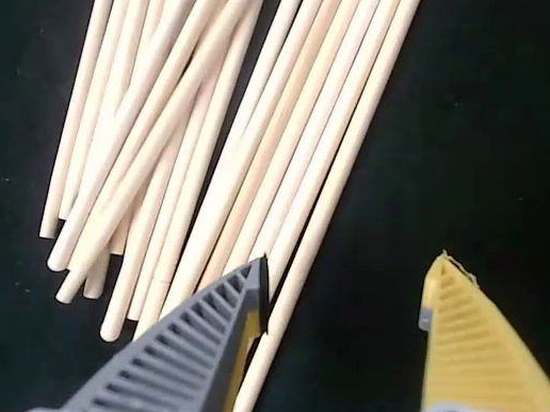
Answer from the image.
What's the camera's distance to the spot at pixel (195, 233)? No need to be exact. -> 156 millimeters
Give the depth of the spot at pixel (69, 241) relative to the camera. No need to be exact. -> 163 millimeters
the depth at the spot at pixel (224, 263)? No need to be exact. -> 154 millimeters
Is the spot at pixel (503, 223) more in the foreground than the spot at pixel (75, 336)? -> Yes
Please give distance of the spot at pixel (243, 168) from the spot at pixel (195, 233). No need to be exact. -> 26 millimeters
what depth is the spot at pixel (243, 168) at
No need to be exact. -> 155 millimeters
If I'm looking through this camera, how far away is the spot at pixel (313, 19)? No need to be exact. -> 155 millimeters
